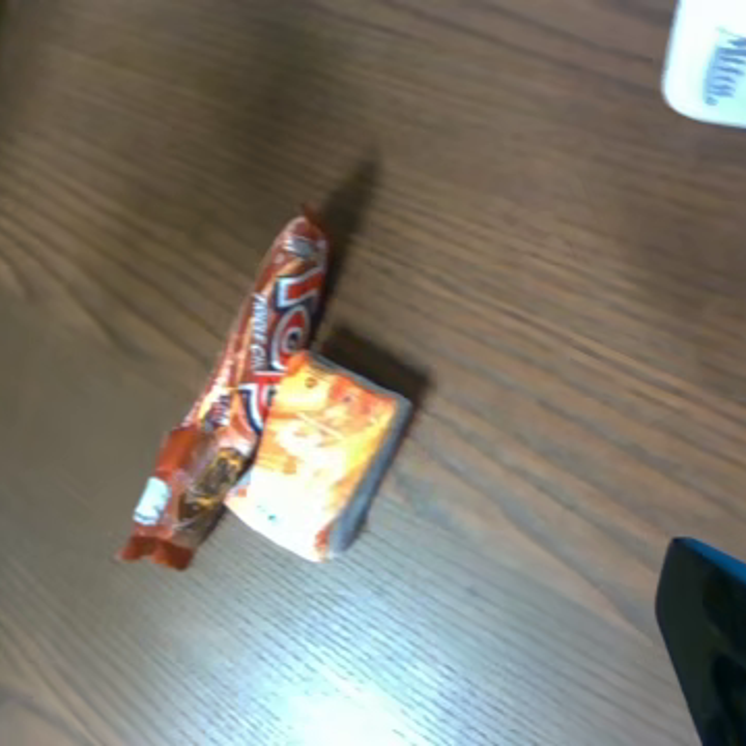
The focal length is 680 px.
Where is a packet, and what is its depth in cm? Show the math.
Location: (206, 452)
Edges: (148, 557), (324, 237)
Size in the image = √((324 − 148)² + (557 − 237)²) = 365 px
Real size ≈ 15.6 cm
Depth = focal length × real size ÷ size in the image = 680 × 15.6 ÷ 365 = 29.1 cm
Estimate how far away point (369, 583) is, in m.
0.282
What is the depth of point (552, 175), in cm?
27.2
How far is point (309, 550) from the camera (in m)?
0.264
